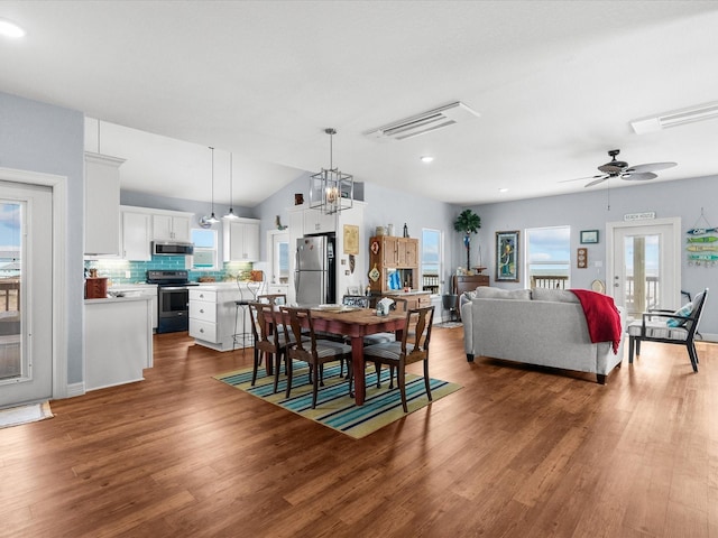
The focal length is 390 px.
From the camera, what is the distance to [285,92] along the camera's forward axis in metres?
3.28

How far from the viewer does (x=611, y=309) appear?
12.6ft

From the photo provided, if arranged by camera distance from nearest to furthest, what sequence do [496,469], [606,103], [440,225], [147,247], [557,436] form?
1. [496,469]
2. [557,436]
3. [606,103]
4. [147,247]
5. [440,225]

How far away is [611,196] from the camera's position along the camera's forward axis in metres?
7.16

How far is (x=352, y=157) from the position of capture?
5238mm

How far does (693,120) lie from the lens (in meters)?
3.73

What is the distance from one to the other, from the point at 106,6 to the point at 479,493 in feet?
10.9

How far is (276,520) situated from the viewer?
6.01 ft

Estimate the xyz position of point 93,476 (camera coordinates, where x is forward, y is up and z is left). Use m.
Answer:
(2.21, -1.16, 1.48)

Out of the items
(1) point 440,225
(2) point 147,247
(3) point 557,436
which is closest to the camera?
(3) point 557,436

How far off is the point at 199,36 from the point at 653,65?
10.4 feet

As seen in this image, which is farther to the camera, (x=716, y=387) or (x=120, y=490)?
(x=716, y=387)

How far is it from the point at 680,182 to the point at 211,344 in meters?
7.85

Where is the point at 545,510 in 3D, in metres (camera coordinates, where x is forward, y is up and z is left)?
(1.91, -1.17, -0.90)

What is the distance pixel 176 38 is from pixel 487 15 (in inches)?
75.0

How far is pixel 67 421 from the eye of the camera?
2.98 meters

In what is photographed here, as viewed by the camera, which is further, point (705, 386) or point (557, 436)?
point (705, 386)

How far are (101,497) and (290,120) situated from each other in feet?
10.8

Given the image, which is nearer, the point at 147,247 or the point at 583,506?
the point at 583,506

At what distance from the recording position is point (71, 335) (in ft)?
11.7

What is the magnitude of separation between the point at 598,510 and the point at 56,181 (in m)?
4.54

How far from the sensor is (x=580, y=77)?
3057 mm

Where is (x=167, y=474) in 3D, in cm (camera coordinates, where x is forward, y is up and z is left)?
(223, -116, 108)
